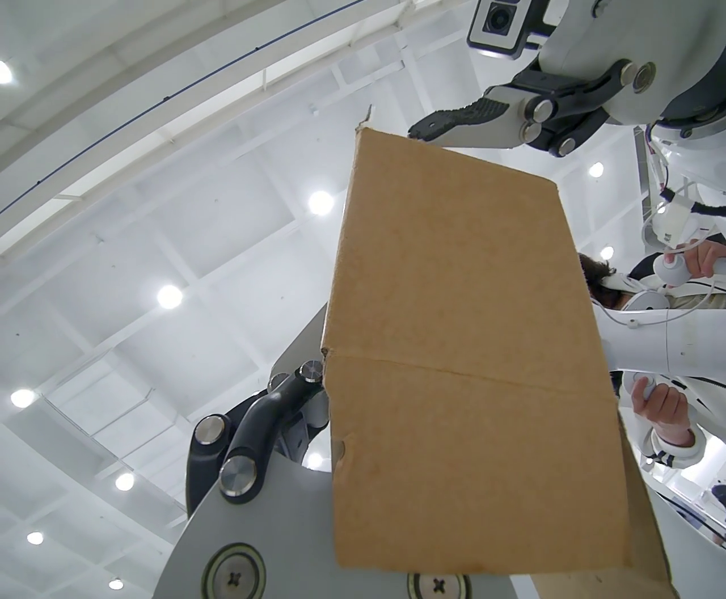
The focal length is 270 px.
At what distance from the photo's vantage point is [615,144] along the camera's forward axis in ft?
10.473

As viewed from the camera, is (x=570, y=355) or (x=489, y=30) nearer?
(x=570, y=355)

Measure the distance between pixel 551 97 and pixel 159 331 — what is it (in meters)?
4.367

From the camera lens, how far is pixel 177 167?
3.009 meters

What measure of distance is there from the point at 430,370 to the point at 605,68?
0.143 metres

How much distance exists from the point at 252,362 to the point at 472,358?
4.246 metres

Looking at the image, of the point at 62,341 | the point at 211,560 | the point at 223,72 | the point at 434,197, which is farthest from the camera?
the point at 62,341

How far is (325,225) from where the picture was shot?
3.466 meters

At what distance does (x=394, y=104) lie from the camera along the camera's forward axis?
121.05 inches

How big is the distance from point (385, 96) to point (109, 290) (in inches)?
159.56

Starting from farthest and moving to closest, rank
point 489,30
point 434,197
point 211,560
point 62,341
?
1. point 62,341
2. point 489,30
3. point 434,197
4. point 211,560

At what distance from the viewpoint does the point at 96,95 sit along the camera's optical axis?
2249mm

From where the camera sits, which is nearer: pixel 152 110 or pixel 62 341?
pixel 152 110

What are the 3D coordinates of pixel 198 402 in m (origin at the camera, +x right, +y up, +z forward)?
(-2.197, -1.642, 3.993)

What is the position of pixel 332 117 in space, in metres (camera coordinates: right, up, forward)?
(-0.177, 1.994, 3.050)

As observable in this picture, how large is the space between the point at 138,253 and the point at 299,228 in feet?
6.338

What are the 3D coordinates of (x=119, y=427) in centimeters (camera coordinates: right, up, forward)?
(-326.1, -195.6, 377.9)

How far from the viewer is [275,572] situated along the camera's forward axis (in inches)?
1.82

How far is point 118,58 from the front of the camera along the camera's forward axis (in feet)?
7.136

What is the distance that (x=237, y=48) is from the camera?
96.67 inches

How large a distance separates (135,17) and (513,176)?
3486 millimetres

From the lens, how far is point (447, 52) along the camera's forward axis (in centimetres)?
291.2
